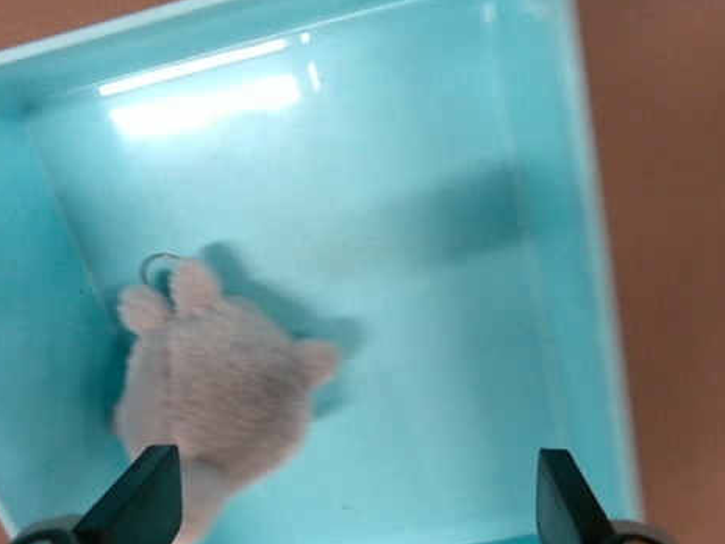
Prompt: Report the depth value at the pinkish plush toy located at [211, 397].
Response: The distance between the lens and the pinkish plush toy located at [211, 397] is 25.9 centimeters.

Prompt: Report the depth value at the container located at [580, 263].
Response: The distance between the lens and the container located at [580, 263] is 21.1 centimeters.

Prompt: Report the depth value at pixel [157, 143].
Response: The distance between the lens and pixel [157, 143] is 28.5 centimeters.

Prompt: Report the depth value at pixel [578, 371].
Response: The distance between the lens and pixel [578, 371] is 25.8 centimeters.

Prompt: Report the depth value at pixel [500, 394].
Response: The distance between the lens and pixel [500, 394] is 32.3 centimeters.

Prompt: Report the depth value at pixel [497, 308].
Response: The distance between the lens and pixel [497, 308] is 30.4 centimeters.

